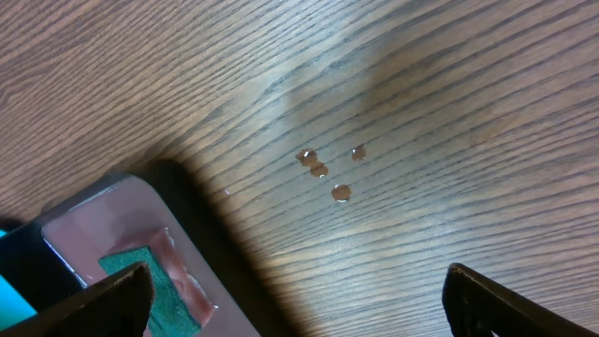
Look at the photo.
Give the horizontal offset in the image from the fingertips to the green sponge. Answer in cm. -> left: 10.5 centimetres
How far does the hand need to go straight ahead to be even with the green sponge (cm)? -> around 10.2 centimetres
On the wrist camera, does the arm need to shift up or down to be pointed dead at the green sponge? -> down
